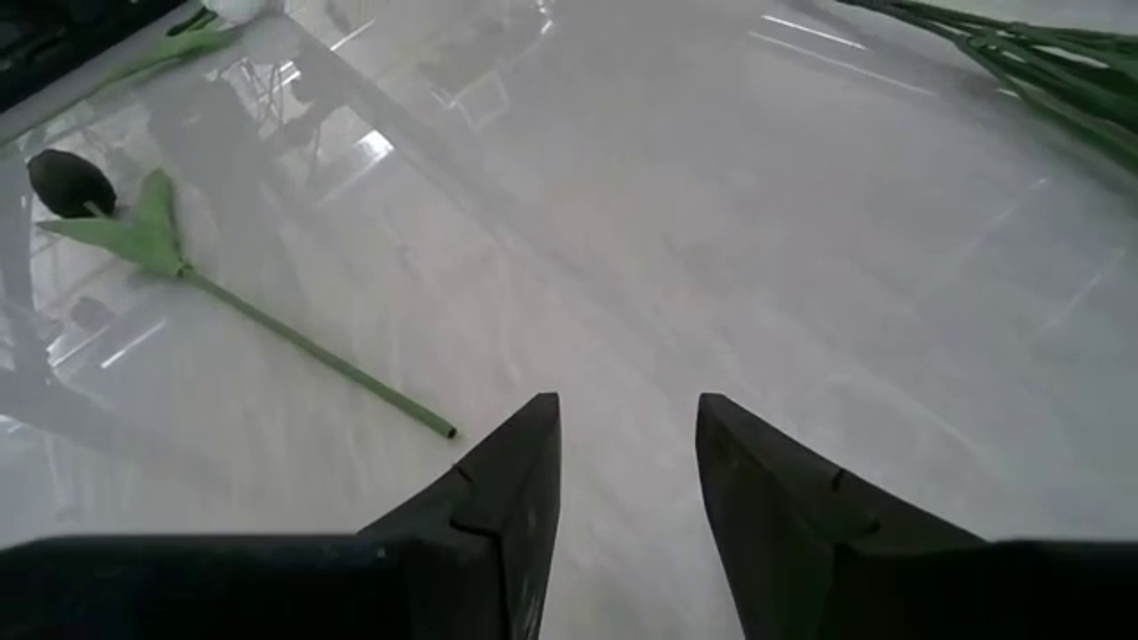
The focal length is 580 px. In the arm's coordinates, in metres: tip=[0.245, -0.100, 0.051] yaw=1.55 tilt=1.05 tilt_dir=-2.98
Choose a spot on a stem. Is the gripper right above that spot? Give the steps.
Stem: pixel (191, 276)
Spot straight below the gripper: (680, 512)
Gap right in the picture ≈ -0.215 m
Gap up in the picture ≈ 0.130 m
Picture right, in the arm's axes = (cos(yaw), sin(yaw)) = (cos(1.55), sin(1.55)) = (0.021, 1.000)
Picture up, in the arm's axes = (-sin(yaw), cos(yaw)) = (-1.000, 0.021)
Move = gap right · picture right + gap up · picture up = -0.215 · (0.021, 1.000) + 0.130 · (-1.000, 0.021) = (-0.135, -0.212) m
New position = tip + move = (0.245, -0.100) + (-0.135, -0.212) = (0.110, -0.312) m
Length of the move = √((-0.135)² + (-0.212)²) = 0.251 m
Lined up (within 0.02 m)? 0.251 ≥ 0.02, so no
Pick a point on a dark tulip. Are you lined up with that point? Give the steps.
Dark tulip: pixel (68, 180)
Spot straight below the gripper: (680, 512)
Gap right in the picture ≈ -0.303 m
Gap up in the picture ≈ 0.198 m
Picture right, in the arm's axes = (cos(yaw), sin(yaw)) = (cos(1.55), sin(1.55)) = (0.021, 1.000)
Picture up, in the arm's axes = (-sin(yaw), cos(yaw)) = (-1.000, 0.021)
Move = gap right · picture right + gap up · picture up = -0.303 · (0.021, 1.000) + 0.198 · (-1.000, 0.021) = (-0.204, -0.299) m
New position = tip + move = (0.245, -0.100) + (-0.204, -0.299) = (0.041, -0.399) m
Length of the move = √((-0.204)² + (-0.299)²) = 0.362 m
Lined up (within 0.02 m)? 0.362 ≥ 0.02, so no
